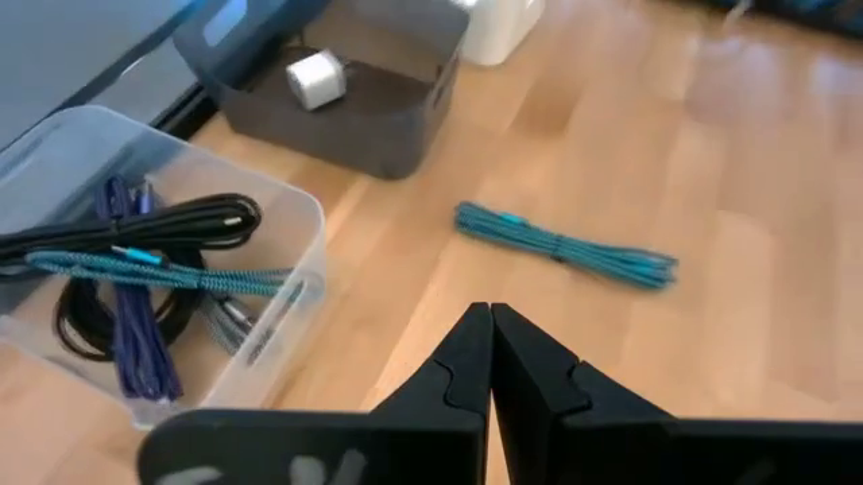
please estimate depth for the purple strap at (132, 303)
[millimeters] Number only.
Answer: 252
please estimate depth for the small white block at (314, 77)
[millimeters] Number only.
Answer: 366
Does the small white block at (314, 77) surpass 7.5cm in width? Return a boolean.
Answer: false
